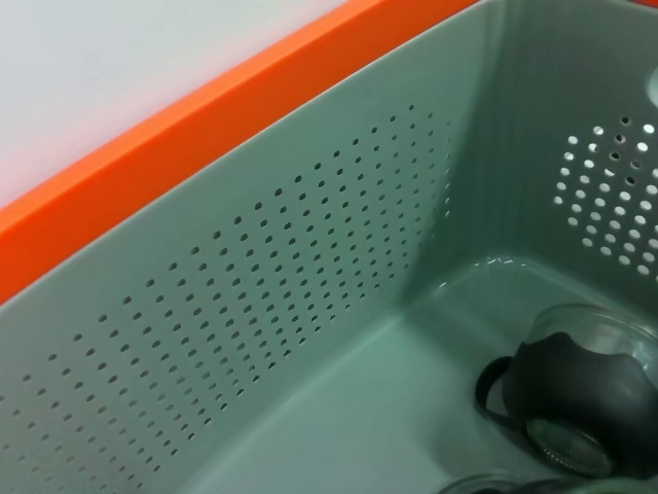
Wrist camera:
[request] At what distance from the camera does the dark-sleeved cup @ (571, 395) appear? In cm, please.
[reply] 26.5 centimeters
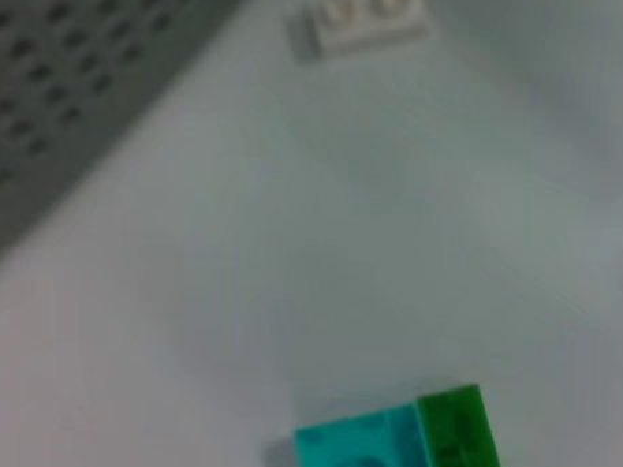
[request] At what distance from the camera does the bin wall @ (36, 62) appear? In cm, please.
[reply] 17.3 centimeters
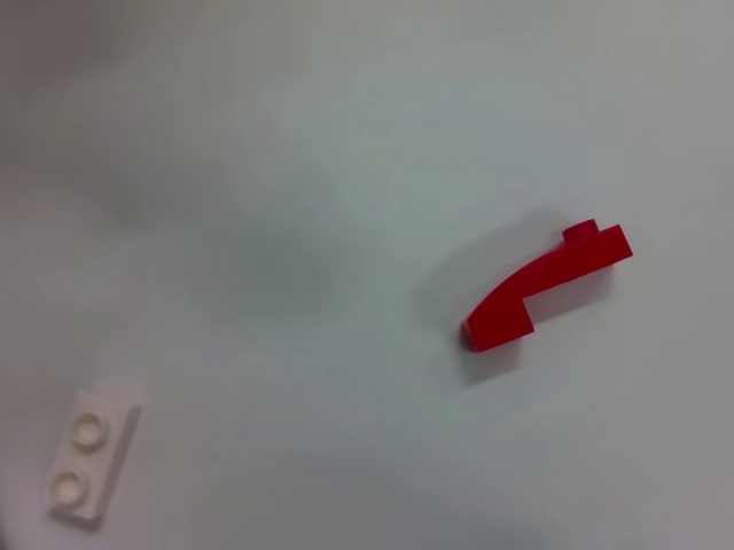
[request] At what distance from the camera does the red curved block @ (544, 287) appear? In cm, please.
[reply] 18.4 centimeters
